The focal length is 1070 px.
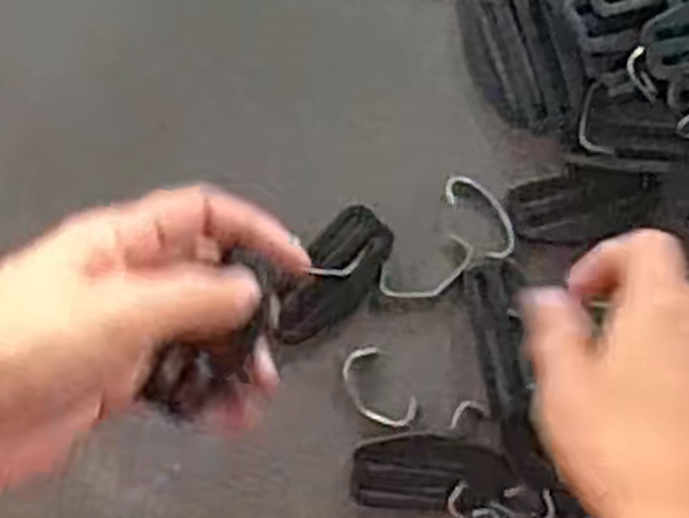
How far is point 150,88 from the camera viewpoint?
43.9 centimetres

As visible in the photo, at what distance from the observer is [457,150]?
423 millimetres

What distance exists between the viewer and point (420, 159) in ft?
1.396

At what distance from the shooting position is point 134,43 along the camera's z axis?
438 millimetres

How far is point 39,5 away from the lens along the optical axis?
43.3 cm

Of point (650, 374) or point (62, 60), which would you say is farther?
point (62, 60)

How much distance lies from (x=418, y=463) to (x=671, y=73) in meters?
0.178

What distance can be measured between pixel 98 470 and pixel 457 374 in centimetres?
13.9

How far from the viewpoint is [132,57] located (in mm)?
438

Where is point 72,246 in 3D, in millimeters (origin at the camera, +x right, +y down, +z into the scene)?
(-80, -4, 320)

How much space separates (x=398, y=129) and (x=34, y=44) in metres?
0.150

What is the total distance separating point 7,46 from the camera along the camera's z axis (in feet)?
1.421

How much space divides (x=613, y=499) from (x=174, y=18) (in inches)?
10.08

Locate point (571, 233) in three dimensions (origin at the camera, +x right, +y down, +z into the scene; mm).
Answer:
(89, -10, 416)

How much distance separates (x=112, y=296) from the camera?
307 mm

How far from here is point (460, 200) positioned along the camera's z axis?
0.421 metres

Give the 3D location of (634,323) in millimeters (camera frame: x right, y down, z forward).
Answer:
(93, 21, 340)

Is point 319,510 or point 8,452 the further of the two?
point 319,510

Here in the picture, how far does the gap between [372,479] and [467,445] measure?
0.125 ft

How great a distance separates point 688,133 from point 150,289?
0.218 meters

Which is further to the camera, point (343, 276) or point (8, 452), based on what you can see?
point (343, 276)
